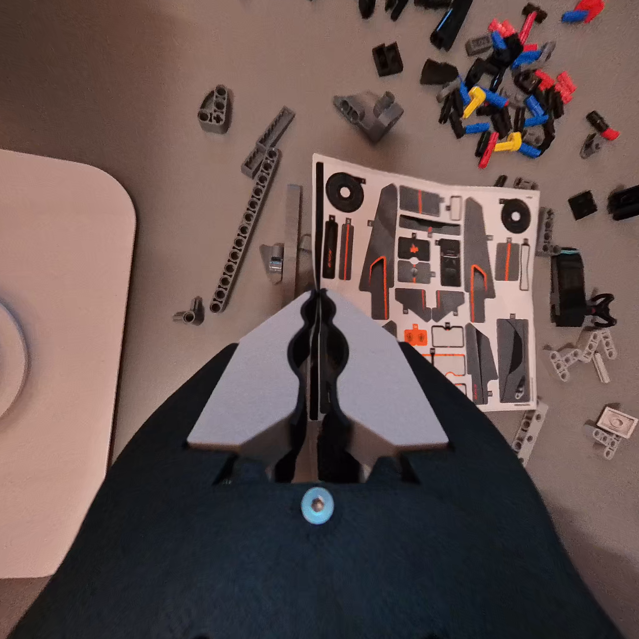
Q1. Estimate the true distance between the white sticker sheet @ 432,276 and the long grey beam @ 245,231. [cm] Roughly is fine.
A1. 12 centimetres

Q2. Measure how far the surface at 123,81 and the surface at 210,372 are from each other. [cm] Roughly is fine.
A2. 19 centimetres

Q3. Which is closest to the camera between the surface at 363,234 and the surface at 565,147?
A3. the surface at 363,234

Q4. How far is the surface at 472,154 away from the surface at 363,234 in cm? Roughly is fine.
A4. 10 centimetres

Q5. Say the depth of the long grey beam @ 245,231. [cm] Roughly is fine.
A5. 16 centimetres

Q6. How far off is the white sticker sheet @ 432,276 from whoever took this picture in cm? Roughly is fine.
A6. 18 centimetres

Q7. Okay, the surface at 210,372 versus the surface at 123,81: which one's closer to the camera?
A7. the surface at 210,372

